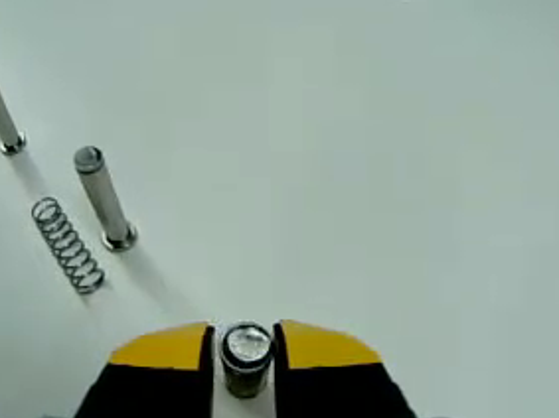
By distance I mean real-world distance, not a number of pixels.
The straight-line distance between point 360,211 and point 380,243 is 2.0cm.
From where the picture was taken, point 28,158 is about 20.8cm away.
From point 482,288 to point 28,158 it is 25.4cm.
